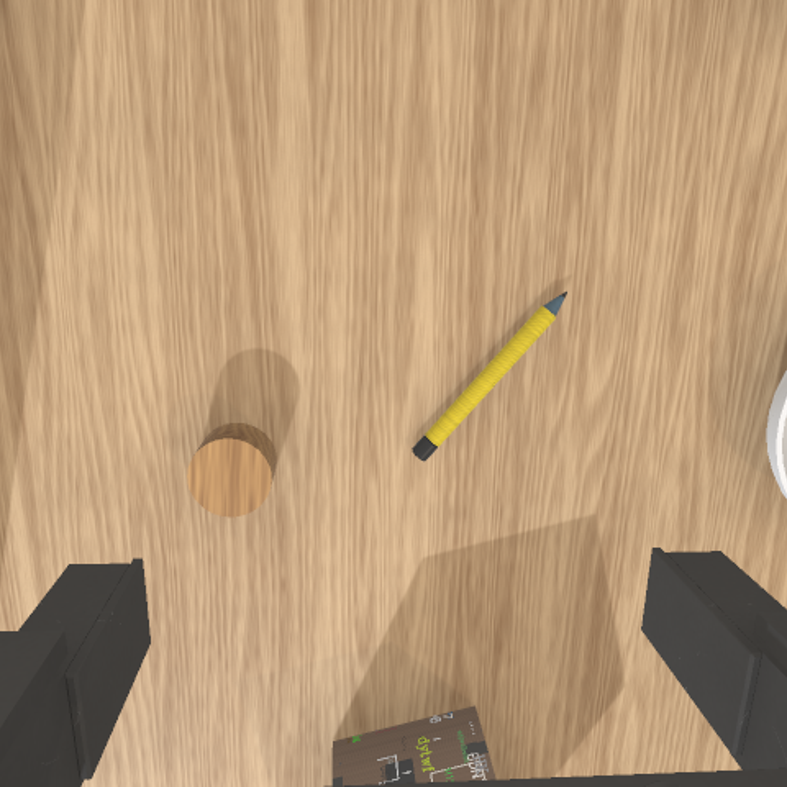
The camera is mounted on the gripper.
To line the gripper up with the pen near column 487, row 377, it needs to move 2.7 inches to the right.
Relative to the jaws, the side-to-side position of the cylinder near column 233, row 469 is 2.5 inches to the left.
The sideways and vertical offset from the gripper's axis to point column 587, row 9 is 4.4 inches to the right and 6.1 inches up.
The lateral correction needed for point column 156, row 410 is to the left.
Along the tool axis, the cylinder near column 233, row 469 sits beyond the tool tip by 8.5 inches.
